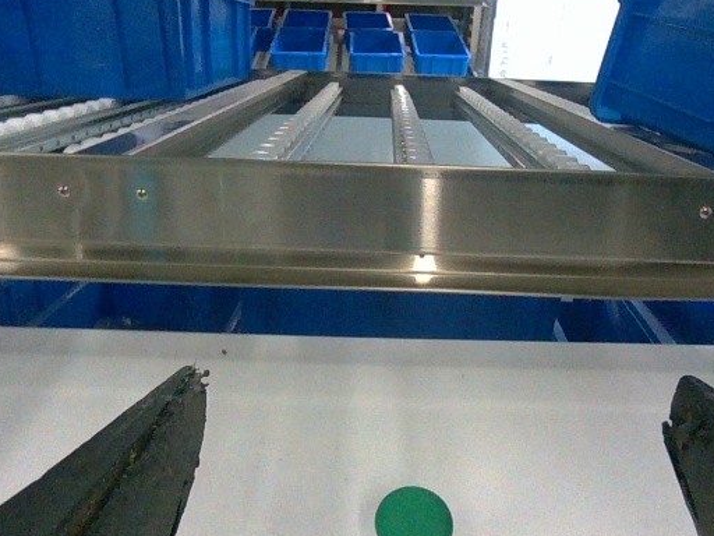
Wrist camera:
In image space from the wrist cam, does the gripper go up or down toward the green button? Reply in plain English.
Shift down, then it points at the green button.
How far forward must the end effector still travel before its fingertips draw even with the green button? (Unit: inches) Reply in plain English.
3.6 inches.
